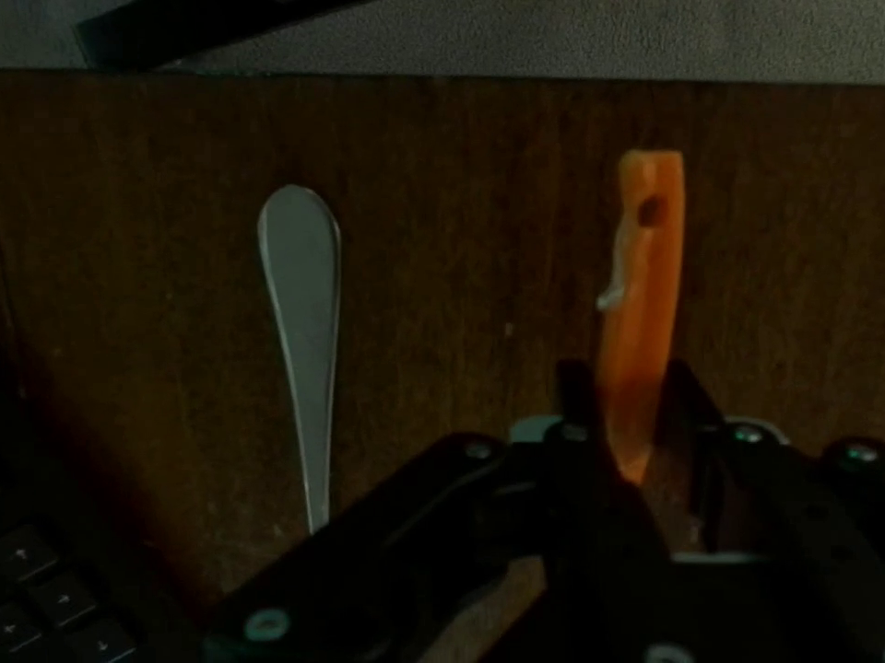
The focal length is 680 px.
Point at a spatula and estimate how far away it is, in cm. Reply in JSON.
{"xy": [651, 266], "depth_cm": 15.2}
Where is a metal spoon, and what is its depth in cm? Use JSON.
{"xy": [307, 295], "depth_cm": 19.8}
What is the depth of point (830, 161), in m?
0.184
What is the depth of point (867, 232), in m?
0.189
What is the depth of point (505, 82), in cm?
18.0
